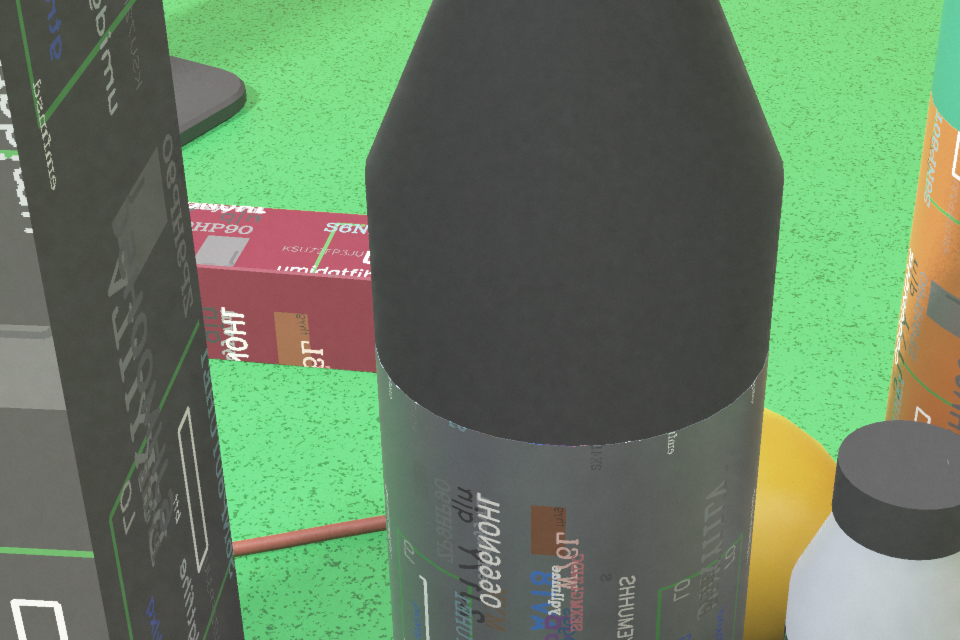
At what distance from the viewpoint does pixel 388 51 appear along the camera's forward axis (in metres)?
0.812

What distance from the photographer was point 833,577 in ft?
1.121

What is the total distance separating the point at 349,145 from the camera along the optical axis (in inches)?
28.52

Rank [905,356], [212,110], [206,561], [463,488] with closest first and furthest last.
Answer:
[206,561] < [463,488] < [905,356] < [212,110]

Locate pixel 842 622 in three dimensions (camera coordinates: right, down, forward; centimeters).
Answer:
(7.5, 6.3, 34.0)

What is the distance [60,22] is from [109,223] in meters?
0.030

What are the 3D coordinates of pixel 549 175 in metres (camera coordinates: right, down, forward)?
(0.011, -0.023, 0.265)

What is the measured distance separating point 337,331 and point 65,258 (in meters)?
0.373

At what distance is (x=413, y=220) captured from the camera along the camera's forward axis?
0.913ft

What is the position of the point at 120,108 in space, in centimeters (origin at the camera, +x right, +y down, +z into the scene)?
(-4.6, -2.7, 21.2)

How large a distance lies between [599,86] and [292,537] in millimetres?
263

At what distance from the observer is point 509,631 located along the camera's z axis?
0.313 m

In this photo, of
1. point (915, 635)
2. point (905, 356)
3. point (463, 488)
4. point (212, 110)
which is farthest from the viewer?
point (212, 110)

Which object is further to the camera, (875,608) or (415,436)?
(875,608)

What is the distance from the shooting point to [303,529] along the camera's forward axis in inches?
19.52

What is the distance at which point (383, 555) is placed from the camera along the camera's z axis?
49.2 centimetres

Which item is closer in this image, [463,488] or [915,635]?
[463,488]

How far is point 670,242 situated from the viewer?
0.269m

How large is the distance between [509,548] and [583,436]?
0.030 m

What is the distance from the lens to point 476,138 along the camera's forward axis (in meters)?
0.269

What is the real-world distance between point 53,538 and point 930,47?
2.217 feet

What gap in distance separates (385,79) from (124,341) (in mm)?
578
